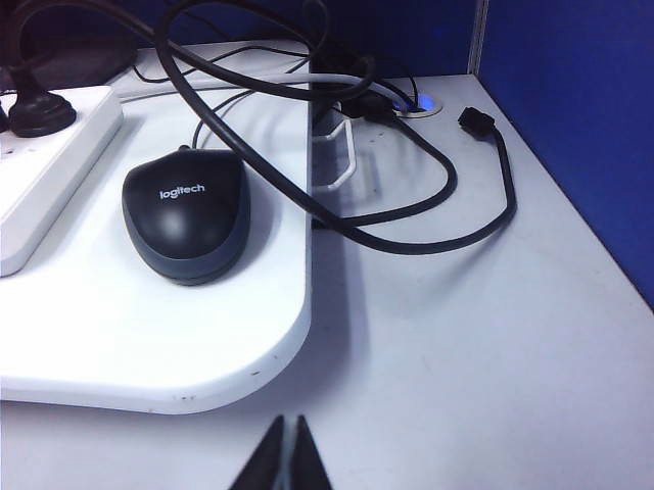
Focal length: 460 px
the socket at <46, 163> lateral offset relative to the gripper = left: 152 mm
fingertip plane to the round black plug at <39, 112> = 217 mm
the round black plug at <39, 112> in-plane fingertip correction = left: 174 mm; up: 1 mm
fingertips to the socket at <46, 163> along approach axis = 175 mm
